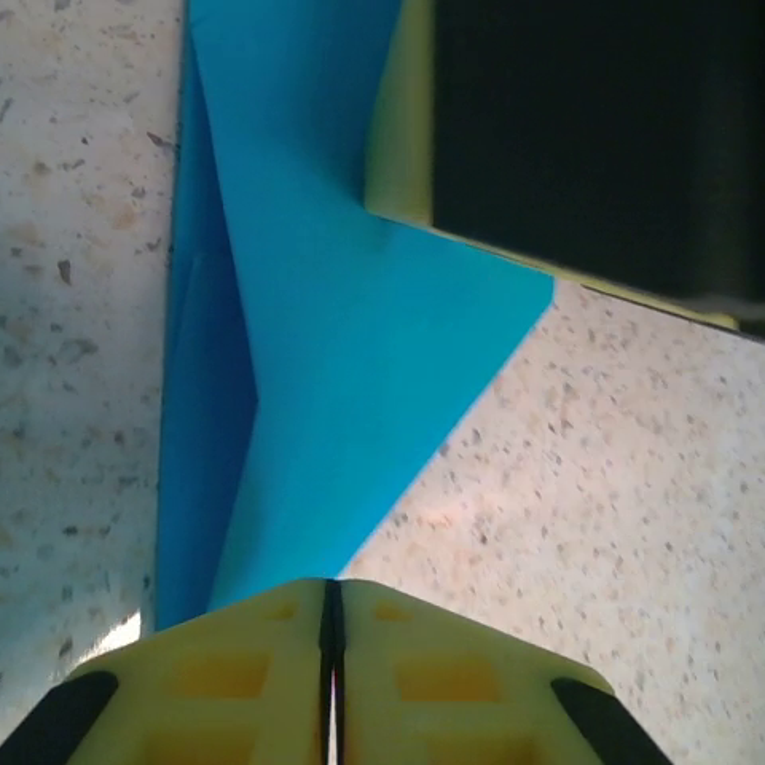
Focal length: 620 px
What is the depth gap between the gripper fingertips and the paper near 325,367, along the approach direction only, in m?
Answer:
0.040 metres
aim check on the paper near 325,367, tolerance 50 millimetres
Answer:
Yes
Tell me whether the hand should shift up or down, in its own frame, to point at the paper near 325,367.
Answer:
Up
